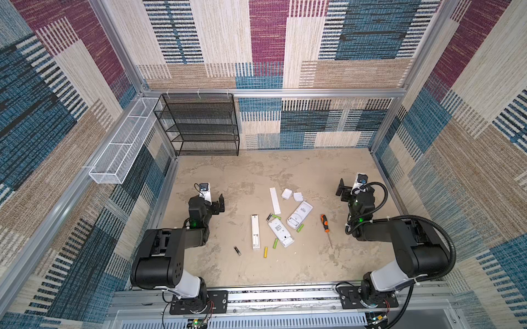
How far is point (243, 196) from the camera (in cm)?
103.9
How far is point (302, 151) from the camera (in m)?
1.26
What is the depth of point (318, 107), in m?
1.08
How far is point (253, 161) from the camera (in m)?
1.19
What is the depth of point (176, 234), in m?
0.49
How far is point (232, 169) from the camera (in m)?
1.16
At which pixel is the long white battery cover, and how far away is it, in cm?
(273, 192), 105.2 cm
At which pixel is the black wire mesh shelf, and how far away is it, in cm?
(193, 124), 112.2 cm
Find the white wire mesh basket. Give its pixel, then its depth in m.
(119, 153), 0.750 m
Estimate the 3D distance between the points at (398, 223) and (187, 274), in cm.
57.2
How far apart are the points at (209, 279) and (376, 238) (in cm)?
61.6
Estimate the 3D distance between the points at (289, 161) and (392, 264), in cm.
73.3
